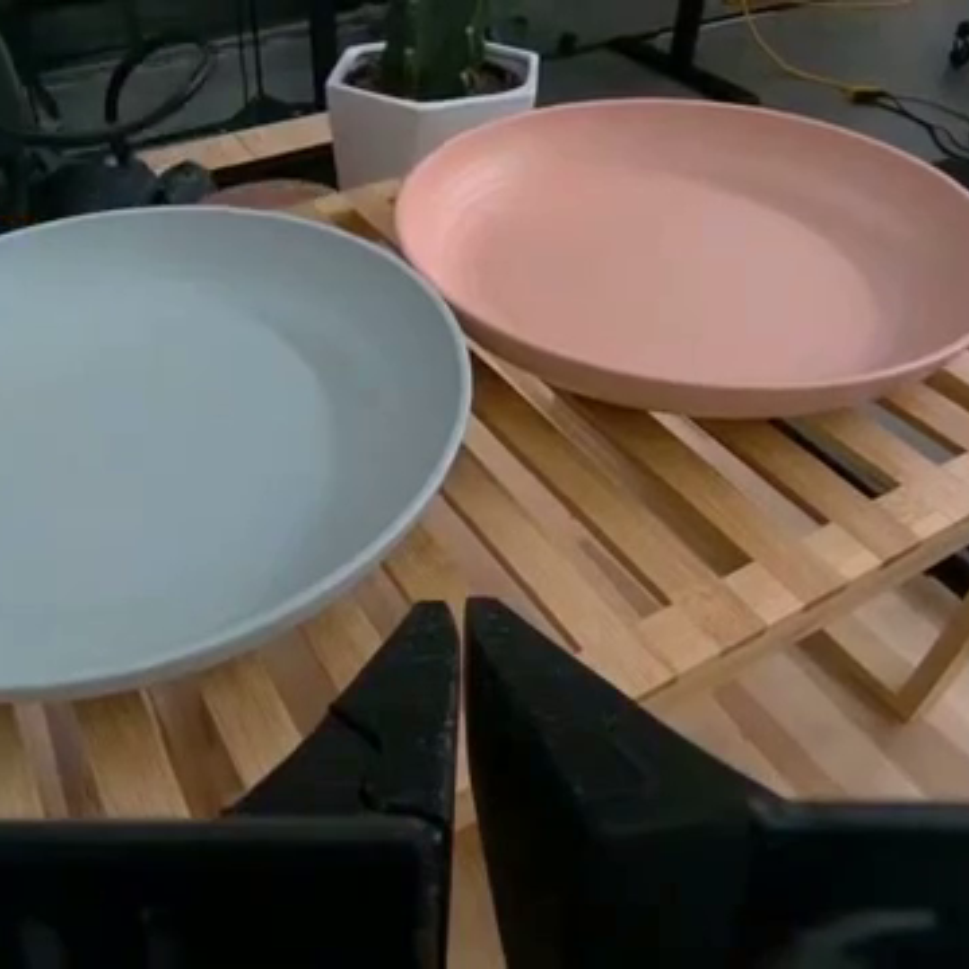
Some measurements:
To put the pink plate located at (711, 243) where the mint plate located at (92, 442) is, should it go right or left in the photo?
left
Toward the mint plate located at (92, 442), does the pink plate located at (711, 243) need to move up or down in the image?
down
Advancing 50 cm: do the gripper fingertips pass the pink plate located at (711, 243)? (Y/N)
Y
